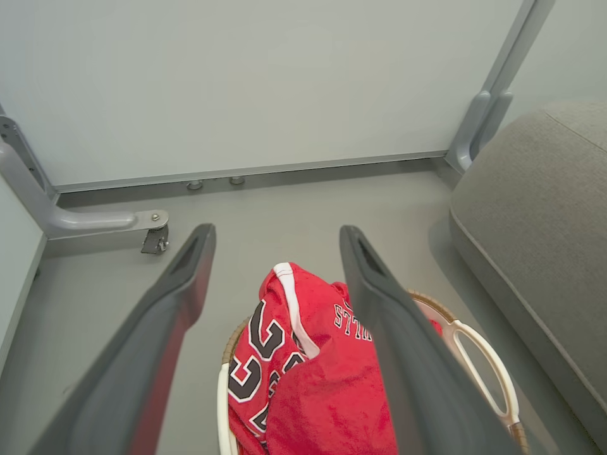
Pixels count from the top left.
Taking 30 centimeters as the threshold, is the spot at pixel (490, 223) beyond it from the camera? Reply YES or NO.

YES

